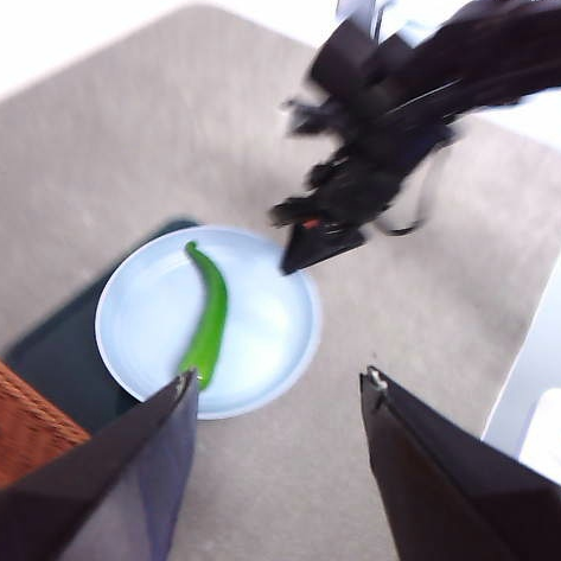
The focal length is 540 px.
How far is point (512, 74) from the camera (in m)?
0.359
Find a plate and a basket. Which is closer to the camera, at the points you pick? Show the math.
Plate: pixel (273, 336), depth ~ 57.0 cm
Basket: pixel (0, 407), depth ~ 45.5 cm
Depths: 45.5 < 57.0
Answer: basket
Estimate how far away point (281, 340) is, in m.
0.567
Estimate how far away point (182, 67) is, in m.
0.874
